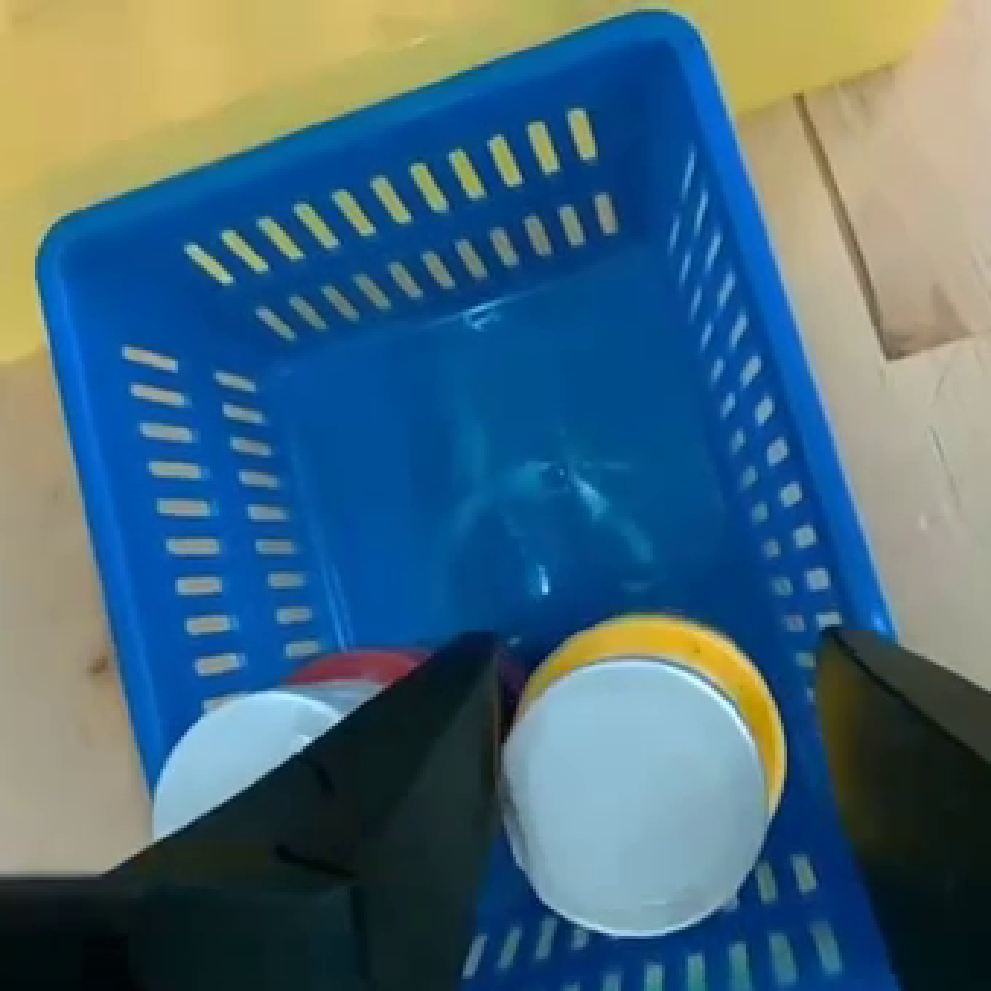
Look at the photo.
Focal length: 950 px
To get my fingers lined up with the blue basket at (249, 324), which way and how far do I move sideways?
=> 7.9 centimeters to the left
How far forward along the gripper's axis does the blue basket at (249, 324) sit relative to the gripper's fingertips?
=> About 9.5 centimeters
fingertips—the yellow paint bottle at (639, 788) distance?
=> About 1.8 centimeters
